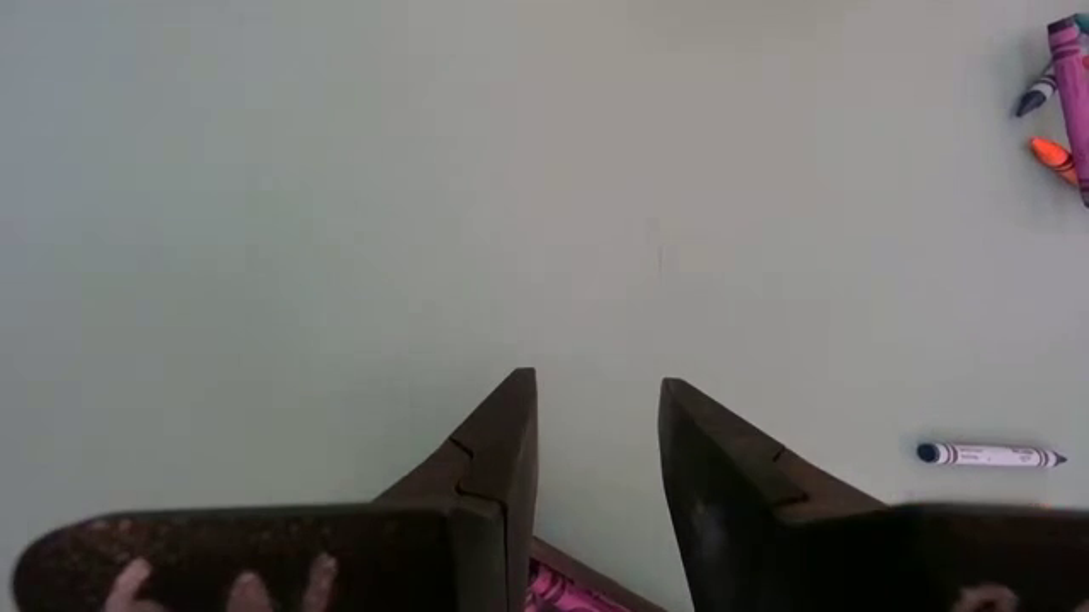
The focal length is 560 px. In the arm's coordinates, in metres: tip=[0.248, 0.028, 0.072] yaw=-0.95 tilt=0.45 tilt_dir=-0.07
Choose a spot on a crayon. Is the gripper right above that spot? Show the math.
Crayon: at (1049, 152)
Going straight down, the gripper lands at: (504, 357)
Offset right in the image ≈ 0.254 m
Offset up in the image ≈ 0.090 m
Image right, in the arm's axes = (cos(yaw), sin(yaw)) = (cos(-0.95), sin(-0.95)) = (0.582, -0.813)
Image up, in the arm's axes = (-sin(yaw), cos(yaw)) = (0.813, 0.582)
Move = offset right * image right + offset up * image up = 0.254 * (0.582, -0.813) + 0.090 * (0.813, 0.582) = (0.221, -0.154) m
Goal = tip + move = (0.248, 0.028) + (0.221, -0.154) = (0.469, -0.126) m
Distance to move = sqrt(0.221^2 + (-0.154)^2) = 0.269 m
Lined up (within 0.02 m)? 0.269 >= 0.02, so no
